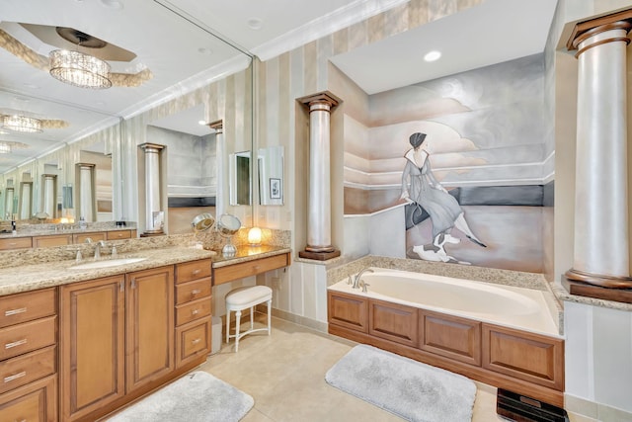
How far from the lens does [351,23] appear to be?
102 inches

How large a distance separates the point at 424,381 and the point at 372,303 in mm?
724

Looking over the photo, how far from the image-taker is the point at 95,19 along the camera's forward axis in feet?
6.70

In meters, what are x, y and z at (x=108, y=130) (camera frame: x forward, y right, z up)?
(2.23, -1.75, 0.67)

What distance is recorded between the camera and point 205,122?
2926mm

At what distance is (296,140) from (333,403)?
2442mm

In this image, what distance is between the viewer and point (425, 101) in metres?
3.24

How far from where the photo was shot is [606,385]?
5.41 feet

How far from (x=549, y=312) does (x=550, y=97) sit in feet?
5.82

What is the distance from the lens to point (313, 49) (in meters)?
2.85

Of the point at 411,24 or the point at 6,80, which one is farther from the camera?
the point at 411,24

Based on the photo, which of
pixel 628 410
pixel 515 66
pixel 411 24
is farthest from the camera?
pixel 515 66

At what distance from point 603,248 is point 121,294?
122 inches

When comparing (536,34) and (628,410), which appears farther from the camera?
(536,34)

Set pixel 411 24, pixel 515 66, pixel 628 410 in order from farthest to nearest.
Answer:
1. pixel 515 66
2. pixel 411 24
3. pixel 628 410

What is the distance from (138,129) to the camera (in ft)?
7.80

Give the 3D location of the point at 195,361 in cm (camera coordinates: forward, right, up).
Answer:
(218, -100, -124)

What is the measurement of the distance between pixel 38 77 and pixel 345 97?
8.57 ft

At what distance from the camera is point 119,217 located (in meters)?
2.29

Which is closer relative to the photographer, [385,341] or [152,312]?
[152,312]

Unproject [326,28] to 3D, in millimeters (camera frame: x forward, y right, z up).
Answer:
(2699, 106, 1863)

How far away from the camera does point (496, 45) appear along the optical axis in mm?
2518

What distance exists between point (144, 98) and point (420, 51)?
8.68ft
